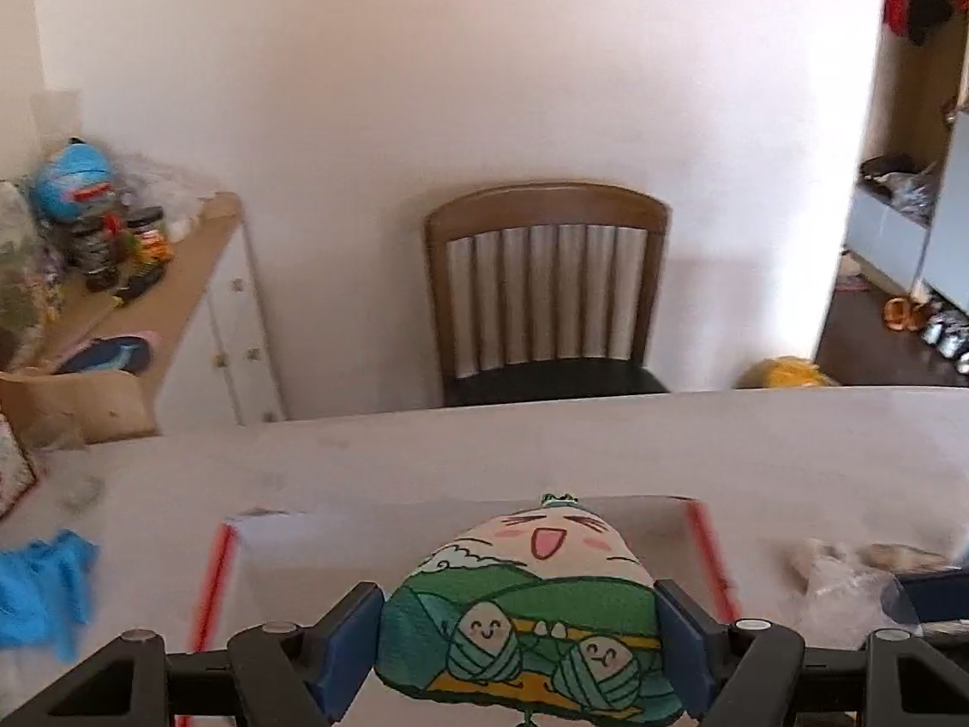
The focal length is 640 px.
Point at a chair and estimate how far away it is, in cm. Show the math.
Pixel: (546, 282)
Edge pixels: (432, 299), (659, 283)
Apparent span = √((659 - 432)² + (299 - 283)²) = 228 px
Physical span ≈ 43.1 cm
Distance = focal length · physical span / apparent span = 640 · 43.1 / 228 = 121.0 cm
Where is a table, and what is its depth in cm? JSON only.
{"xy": [437, 452], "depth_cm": 57.3}
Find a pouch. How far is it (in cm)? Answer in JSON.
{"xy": [523, 615], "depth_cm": 13.8}
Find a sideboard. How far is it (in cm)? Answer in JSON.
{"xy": [215, 299], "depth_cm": 86.4}
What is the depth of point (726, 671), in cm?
10.3
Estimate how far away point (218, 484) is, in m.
0.535
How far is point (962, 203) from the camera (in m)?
1.990
